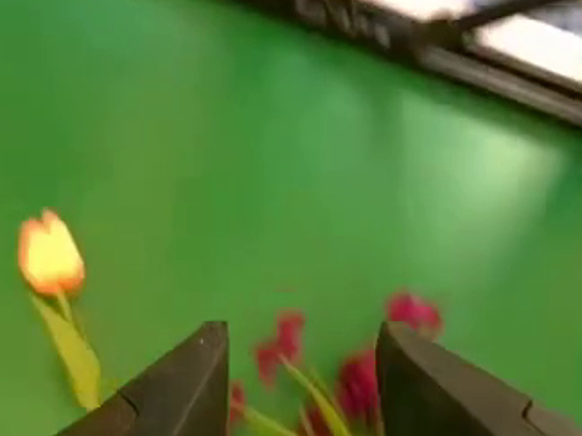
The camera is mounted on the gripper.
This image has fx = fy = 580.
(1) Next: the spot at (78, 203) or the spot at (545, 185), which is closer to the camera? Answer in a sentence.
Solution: Out of the spot at (78, 203) and the spot at (545, 185), closest to the camera is the spot at (78, 203).
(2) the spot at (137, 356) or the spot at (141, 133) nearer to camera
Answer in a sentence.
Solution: When the spot at (137, 356) and the spot at (141, 133) are compared by distance to the camera, the closer is the spot at (137, 356).
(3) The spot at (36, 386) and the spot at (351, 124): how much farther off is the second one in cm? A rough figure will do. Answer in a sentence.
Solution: With the spot at (36, 386) set to zero depth, the spot at (351, 124) sits at 22 cm.
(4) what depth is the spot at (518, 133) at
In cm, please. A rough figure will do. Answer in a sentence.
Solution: In camera coordinates, the spot at (518, 133) has a depth of 59 cm.
